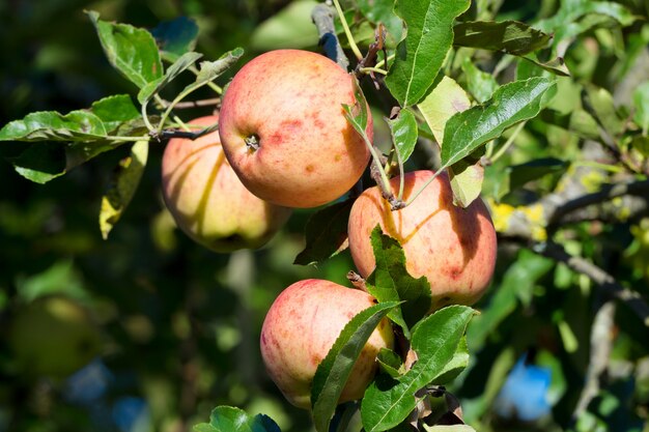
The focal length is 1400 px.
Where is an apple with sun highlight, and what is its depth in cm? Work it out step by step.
Location: (293, 128)
Endpoints: (262, 54), (325, 203)
Size in the image = √((325 − 262)² + (203 − 54)²) = 162 px
Physical size ≈ 7.3 cm
Distance = focal length × physical size / size in the image = 1400 × 7.3 / 162 = 63.1 cm
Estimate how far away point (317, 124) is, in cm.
62.5
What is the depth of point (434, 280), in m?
0.63
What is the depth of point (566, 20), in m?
0.82
